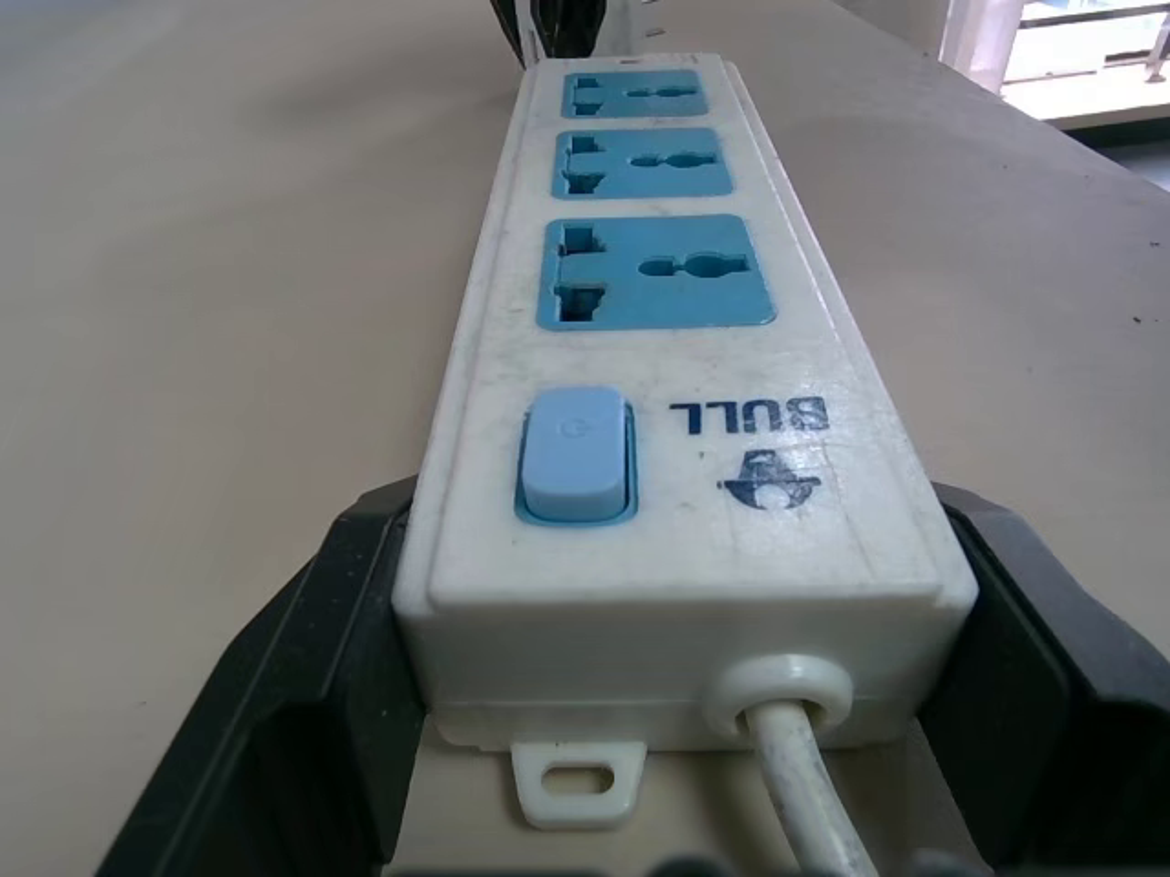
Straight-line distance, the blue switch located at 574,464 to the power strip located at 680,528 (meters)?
0.012 m.
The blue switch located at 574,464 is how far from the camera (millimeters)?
74 mm.
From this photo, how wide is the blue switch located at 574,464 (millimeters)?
11 mm.
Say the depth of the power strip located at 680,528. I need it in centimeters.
7.1 cm.
